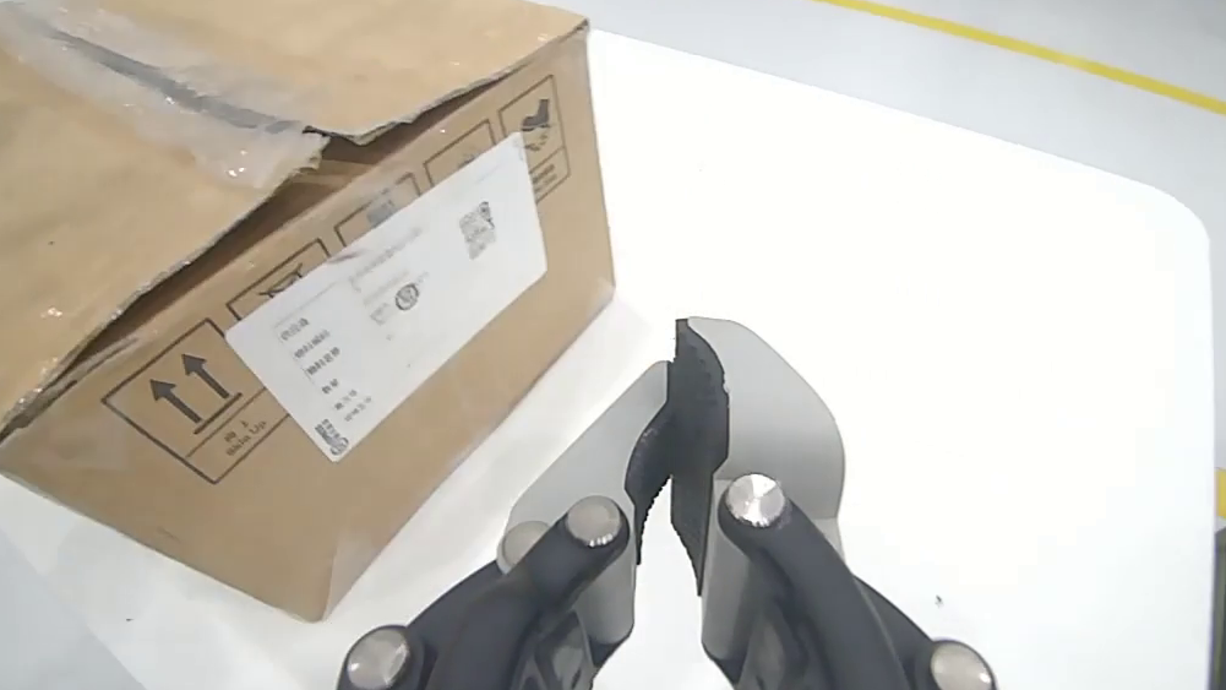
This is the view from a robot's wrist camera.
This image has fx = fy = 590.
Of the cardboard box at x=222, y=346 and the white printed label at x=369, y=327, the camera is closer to the cardboard box.
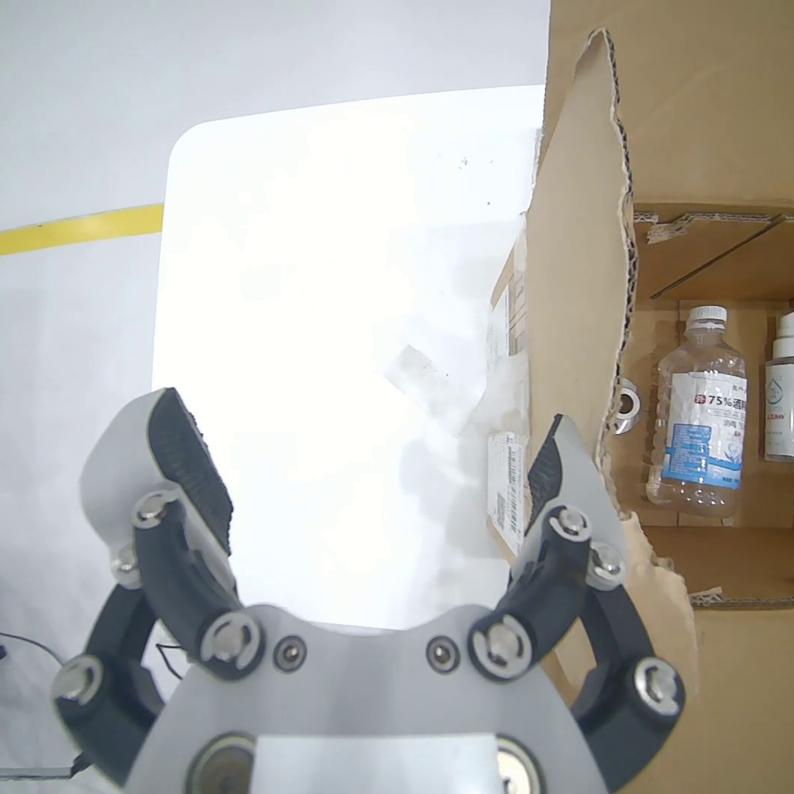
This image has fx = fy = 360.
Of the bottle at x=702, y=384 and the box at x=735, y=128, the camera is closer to the box.
